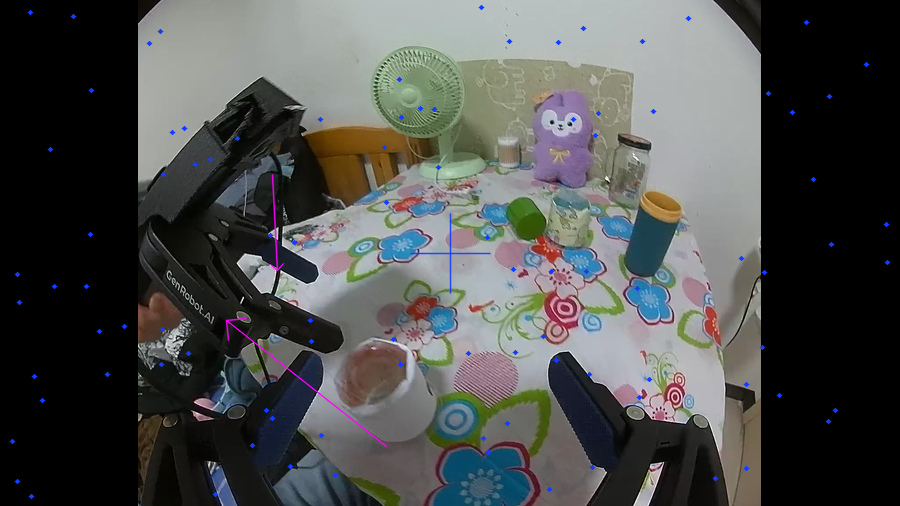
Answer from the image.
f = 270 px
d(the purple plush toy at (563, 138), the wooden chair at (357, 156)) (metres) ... 0.721
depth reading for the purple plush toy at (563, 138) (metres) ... 0.504
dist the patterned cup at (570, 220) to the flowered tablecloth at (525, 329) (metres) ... 0.168
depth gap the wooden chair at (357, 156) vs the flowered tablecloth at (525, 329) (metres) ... 0.653
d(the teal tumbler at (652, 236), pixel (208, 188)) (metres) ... 0.409
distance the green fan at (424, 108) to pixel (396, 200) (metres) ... 0.207
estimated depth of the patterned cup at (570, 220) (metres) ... 0.347
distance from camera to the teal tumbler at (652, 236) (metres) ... 0.272
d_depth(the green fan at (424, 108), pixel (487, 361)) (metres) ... 0.257
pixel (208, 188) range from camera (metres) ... 0.086
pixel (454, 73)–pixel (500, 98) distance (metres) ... 0.199
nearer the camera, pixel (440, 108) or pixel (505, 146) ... pixel (440, 108)
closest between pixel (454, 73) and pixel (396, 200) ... pixel (454, 73)
